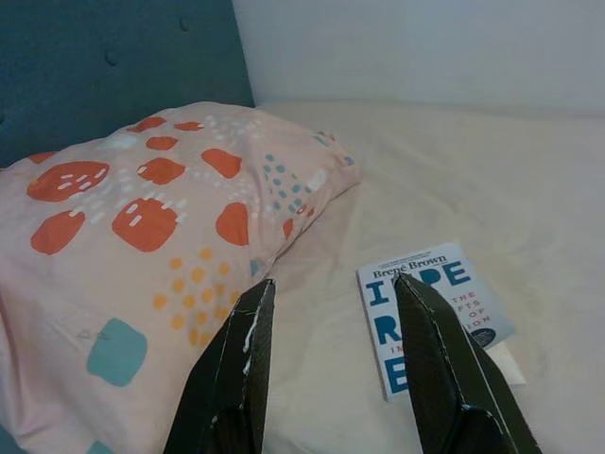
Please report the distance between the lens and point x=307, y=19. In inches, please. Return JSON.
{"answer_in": 35.3}

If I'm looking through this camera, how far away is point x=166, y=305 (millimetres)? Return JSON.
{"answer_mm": 377}

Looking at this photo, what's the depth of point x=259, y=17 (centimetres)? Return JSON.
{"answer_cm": 91.9}

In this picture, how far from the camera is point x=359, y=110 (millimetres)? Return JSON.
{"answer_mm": 945}

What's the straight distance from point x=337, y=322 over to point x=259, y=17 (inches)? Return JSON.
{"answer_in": 30.4}

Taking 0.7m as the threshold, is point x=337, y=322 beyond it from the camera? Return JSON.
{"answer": false}

